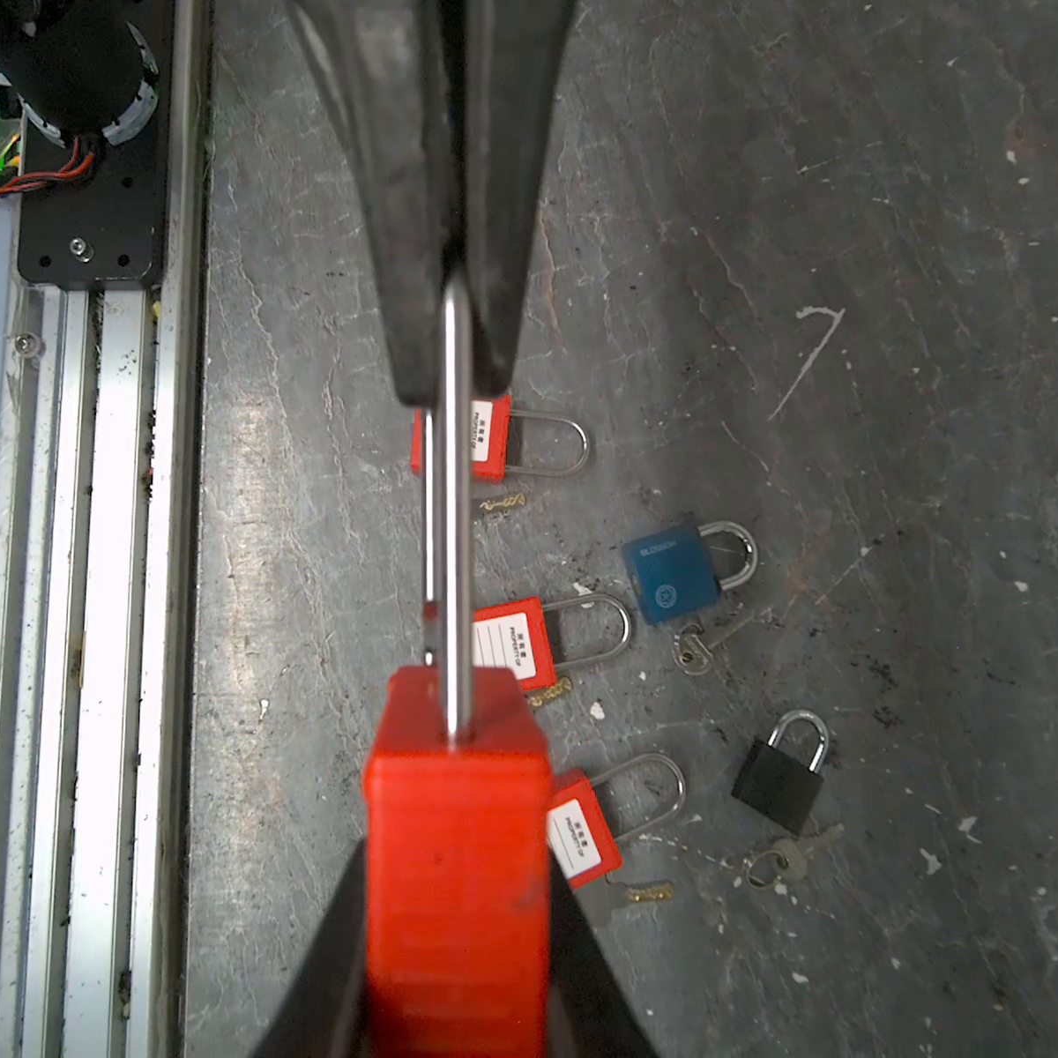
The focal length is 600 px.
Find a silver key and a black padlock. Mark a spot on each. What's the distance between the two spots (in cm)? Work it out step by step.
Silver key: pixel (606, 894), depth ≈ 27.8 cm
Black padlock: pixel (776, 784), depth ≈ 27.4 cm
Gap in the image plane ≈ 9.2 cm
Depth gap = 27.8 − 27.4 = 0.4 cm
Total distance = √(gap in the image plane² + depth gap²) = √(9.2² + 0.4²) = 9.2 cm
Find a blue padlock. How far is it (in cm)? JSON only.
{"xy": [670, 570], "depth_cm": 28.1}
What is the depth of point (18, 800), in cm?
28.1
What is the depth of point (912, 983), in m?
0.066
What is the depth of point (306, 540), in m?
0.296
